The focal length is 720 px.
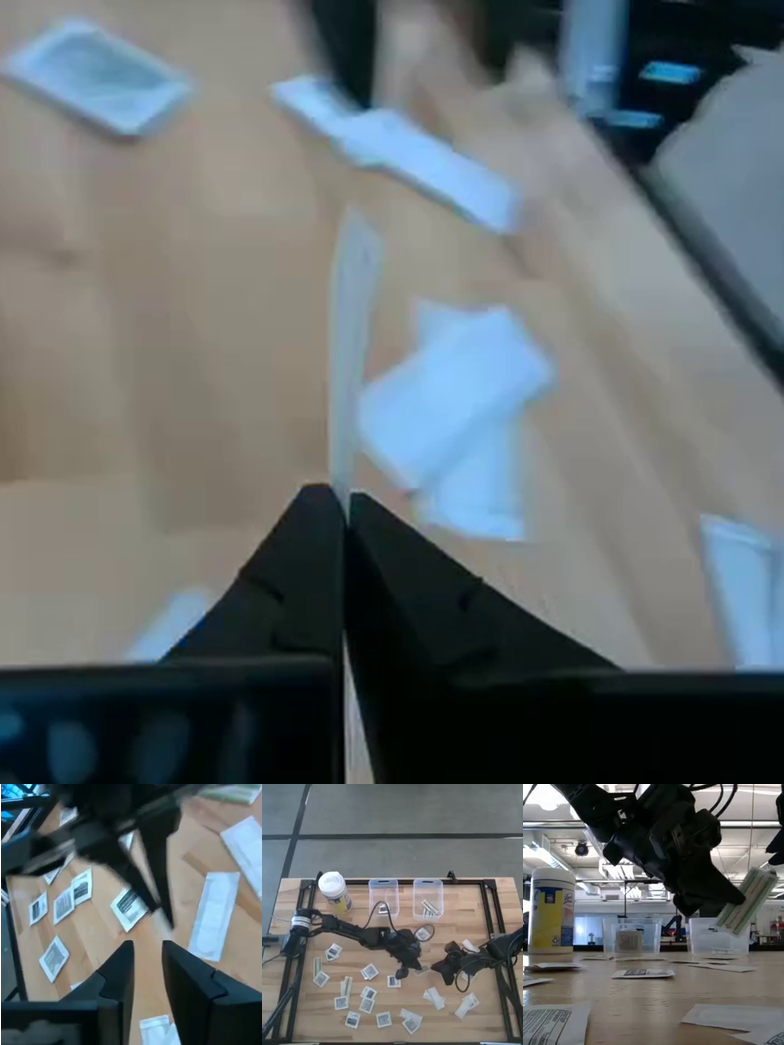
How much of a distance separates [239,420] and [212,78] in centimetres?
16.6

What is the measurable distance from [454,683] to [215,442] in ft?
0.483

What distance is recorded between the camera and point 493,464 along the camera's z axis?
0.236 metres

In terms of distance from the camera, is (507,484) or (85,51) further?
(85,51)

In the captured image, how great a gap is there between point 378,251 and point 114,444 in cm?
13.1

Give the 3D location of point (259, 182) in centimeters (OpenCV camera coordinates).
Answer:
(-5.0, -7.9, 26.5)

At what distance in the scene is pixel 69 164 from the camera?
0.228 meters

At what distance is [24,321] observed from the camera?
0.620 ft

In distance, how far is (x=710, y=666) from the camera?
228mm

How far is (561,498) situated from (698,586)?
0.170 ft

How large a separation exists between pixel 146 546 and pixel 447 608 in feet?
0.395

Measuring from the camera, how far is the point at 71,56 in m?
0.259

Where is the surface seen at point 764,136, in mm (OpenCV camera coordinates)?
(1266, -882, 2673)

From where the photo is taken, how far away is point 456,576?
7.8 cm

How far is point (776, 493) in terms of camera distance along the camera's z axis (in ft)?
0.948

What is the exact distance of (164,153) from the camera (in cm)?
25.2

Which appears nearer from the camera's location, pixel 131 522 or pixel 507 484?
pixel 131 522

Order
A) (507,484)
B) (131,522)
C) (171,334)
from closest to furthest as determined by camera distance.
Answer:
(131,522)
(171,334)
(507,484)

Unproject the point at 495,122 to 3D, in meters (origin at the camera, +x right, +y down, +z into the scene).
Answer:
(0.050, -0.133, 0.365)

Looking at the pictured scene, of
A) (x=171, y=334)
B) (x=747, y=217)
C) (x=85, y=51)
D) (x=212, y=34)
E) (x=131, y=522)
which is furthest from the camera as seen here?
(x=747, y=217)

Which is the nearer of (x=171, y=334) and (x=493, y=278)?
(x=171, y=334)

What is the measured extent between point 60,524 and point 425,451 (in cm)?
11.0

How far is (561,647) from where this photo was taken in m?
0.065
